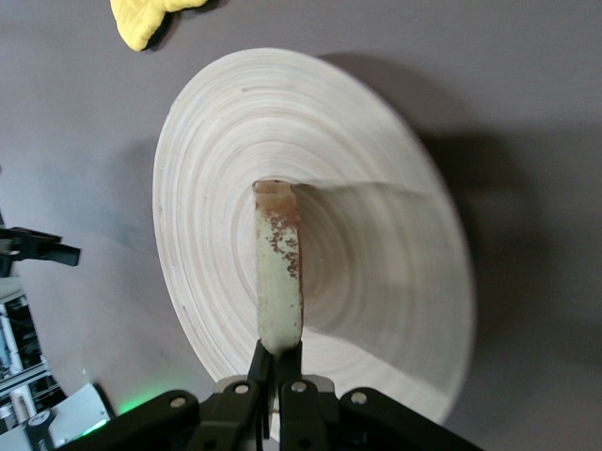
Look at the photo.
- Is there a plate in view? Format: JSON
- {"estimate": true}
- For this image, determine the depth of the spot at pixel (72,70). Use centimetres. Format: JSON
- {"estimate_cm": 51.9}
